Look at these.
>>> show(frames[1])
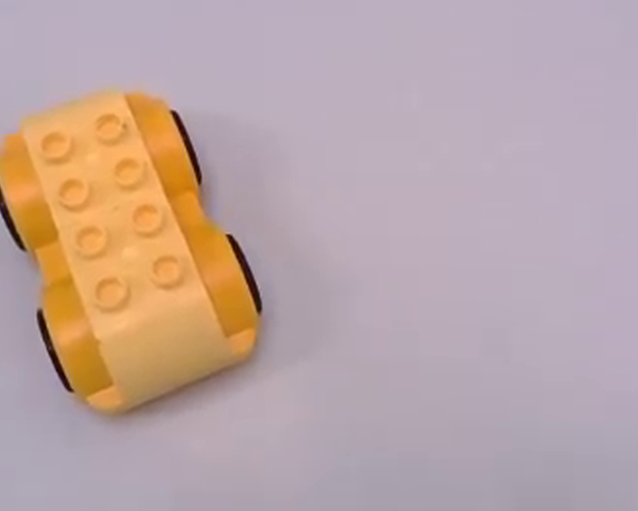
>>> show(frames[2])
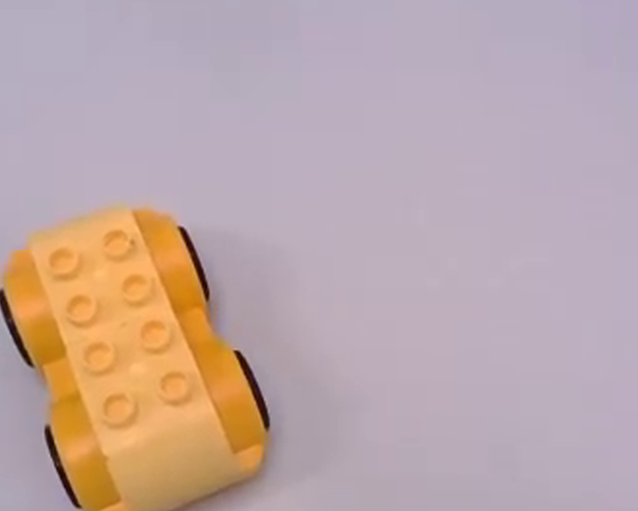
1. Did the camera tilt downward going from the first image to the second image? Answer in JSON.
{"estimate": "no"}
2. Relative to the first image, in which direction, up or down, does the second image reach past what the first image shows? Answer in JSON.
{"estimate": "up"}
